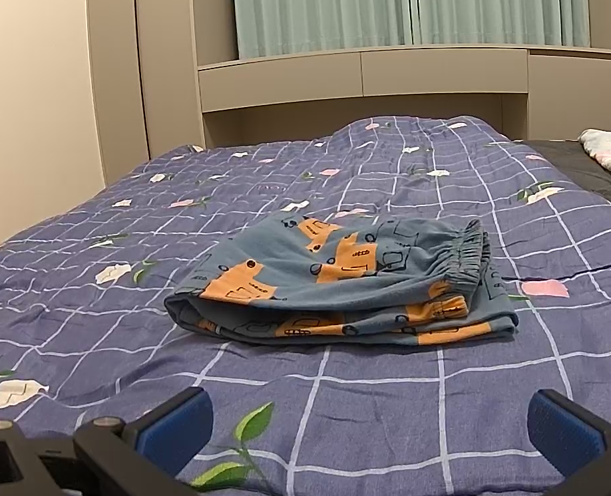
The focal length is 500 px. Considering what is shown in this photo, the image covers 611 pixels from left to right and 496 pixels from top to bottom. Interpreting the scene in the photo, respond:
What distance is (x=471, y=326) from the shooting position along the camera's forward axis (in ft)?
0.929

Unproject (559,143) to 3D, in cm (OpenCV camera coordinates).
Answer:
(73.9, -31.9, 129.6)

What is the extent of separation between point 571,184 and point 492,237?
0.620 feet

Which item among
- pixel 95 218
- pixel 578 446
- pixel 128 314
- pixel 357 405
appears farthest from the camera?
pixel 95 218

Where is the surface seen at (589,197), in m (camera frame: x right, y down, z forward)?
(0.322, -0.063, 0.496)

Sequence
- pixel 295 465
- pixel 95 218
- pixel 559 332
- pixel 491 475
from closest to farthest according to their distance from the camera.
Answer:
1. pixel 491 475
2. pixel 295 465
3. pixel 559 332
4. pixel 95 218

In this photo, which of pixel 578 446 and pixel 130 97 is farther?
pixel 130 97

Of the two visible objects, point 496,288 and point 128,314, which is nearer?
point 496,288

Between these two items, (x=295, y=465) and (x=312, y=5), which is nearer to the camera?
(x=295, y=465)

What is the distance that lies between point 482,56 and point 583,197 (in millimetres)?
1509

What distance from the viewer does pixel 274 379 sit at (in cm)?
26.7

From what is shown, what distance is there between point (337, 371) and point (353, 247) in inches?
5.57

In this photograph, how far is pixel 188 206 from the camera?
795mm

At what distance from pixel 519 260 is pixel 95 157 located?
2156 millimetres

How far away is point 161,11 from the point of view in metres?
1.931

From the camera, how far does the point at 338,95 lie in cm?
193.0

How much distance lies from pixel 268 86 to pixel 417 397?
1.899 meters

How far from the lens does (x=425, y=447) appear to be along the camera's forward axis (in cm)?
20.1

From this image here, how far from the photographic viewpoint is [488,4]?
207.0cm

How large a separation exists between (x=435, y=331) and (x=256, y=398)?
11.7 centimetres

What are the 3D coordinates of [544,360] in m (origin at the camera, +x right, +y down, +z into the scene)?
(0.132, 0.062, 0.246)

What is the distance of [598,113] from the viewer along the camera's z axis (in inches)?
68.20

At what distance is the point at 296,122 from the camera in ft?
7.016
